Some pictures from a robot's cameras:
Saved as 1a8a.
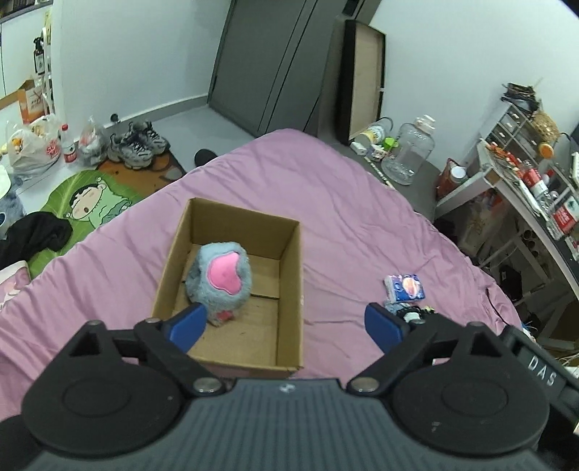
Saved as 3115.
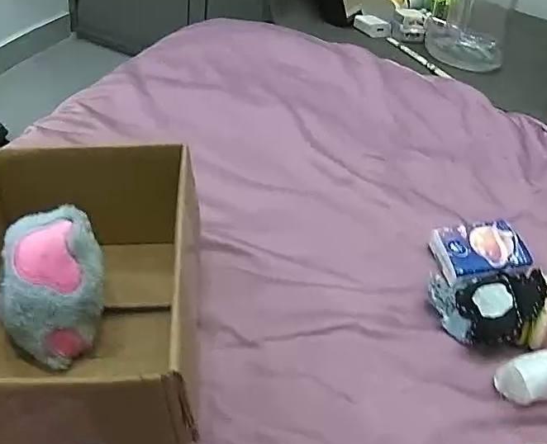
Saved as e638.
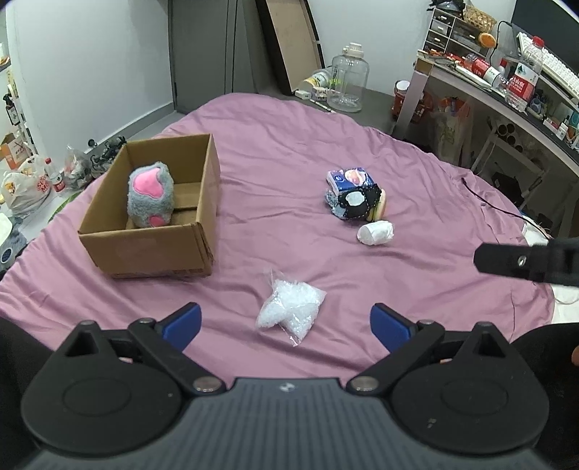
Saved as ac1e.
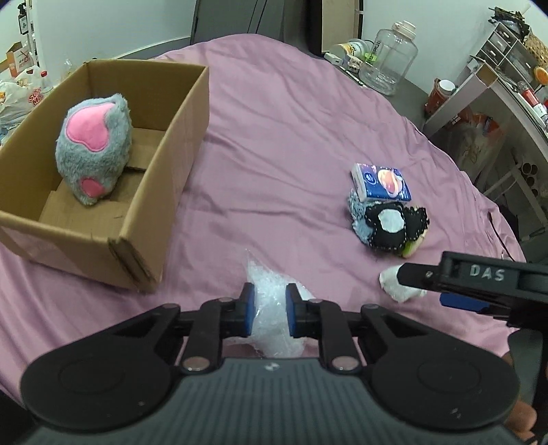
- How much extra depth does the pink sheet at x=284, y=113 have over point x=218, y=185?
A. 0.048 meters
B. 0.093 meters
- B
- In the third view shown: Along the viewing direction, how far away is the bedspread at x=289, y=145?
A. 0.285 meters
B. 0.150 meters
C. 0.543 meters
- C
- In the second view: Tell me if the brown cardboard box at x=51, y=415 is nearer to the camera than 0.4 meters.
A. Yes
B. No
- A
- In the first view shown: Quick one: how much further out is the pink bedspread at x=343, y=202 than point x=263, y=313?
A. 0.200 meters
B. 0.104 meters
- A
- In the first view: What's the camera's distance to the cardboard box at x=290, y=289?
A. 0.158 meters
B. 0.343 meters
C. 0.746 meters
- B
